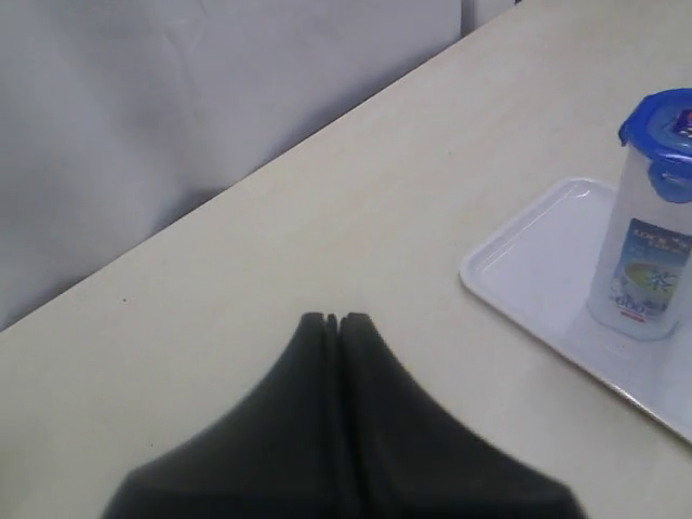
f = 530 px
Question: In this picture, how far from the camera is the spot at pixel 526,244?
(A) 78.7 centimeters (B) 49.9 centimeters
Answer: (B)

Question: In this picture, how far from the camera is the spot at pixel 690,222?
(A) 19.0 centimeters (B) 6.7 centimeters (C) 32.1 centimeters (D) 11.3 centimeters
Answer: (C)

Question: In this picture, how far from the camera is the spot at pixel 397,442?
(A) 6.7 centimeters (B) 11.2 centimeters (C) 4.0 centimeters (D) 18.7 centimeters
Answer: (A)

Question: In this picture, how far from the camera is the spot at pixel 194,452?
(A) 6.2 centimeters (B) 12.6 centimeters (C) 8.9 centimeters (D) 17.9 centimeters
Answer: (A)

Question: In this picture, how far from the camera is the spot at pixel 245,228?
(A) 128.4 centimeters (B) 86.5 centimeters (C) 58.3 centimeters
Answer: (C)

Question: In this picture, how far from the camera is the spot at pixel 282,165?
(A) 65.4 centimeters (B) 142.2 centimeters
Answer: (A)

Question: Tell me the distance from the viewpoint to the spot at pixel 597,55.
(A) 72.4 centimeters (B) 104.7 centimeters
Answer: (A)

